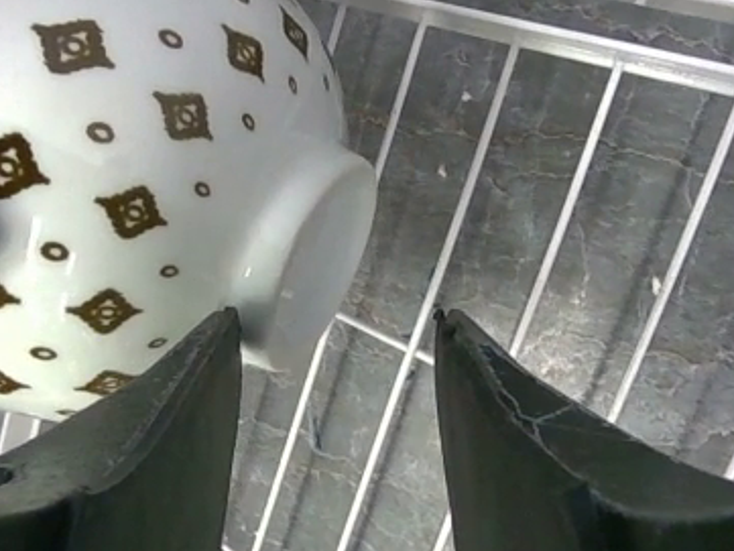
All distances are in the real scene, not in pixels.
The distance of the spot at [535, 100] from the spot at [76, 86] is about 14.6 cm.
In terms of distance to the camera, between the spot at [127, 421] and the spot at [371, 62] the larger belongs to the spot at [371, 62].
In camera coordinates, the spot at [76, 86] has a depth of 12.5 cm.
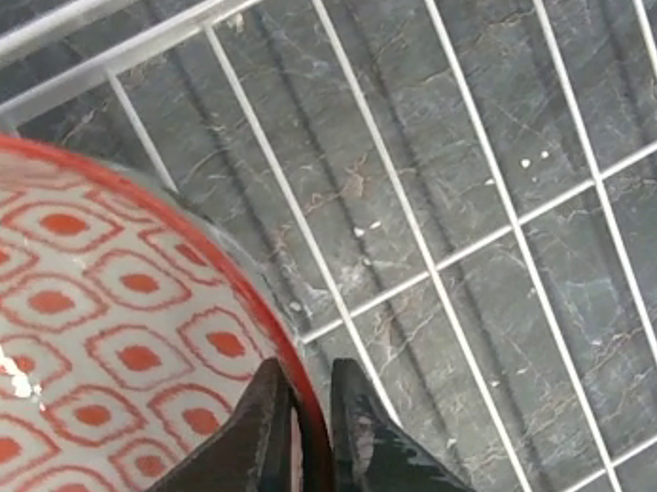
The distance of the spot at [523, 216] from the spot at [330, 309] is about 7.3 cm.
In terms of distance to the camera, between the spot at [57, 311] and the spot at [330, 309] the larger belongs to the spot at [330, 309].
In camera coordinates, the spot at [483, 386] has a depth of 25.9 cm.
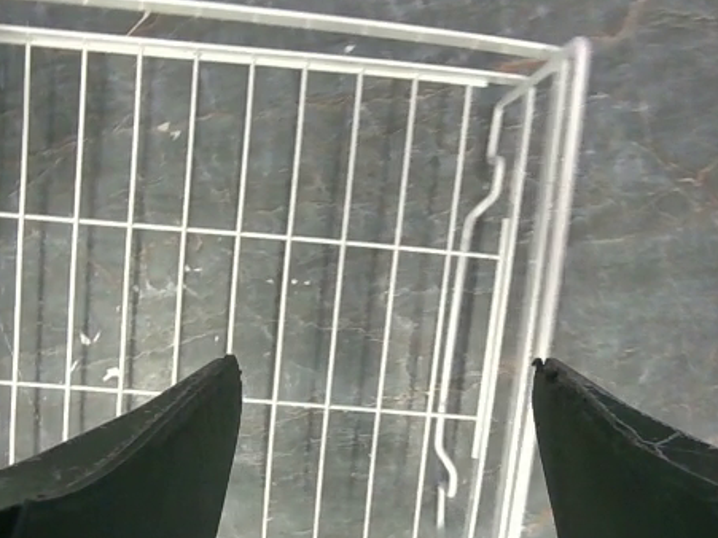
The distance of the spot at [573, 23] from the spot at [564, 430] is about 29.7 cm.
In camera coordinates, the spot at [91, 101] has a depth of 35.4 cm.
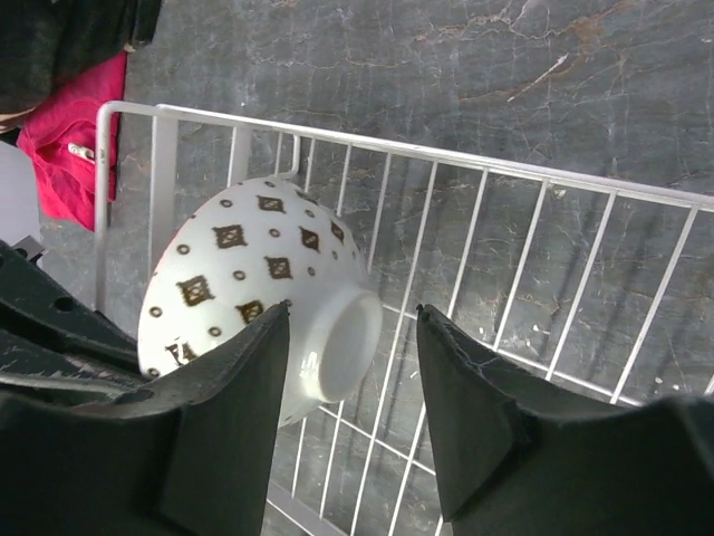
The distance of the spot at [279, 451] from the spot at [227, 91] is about 30.8 cm.
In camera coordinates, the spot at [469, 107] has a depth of 24.2 cm.
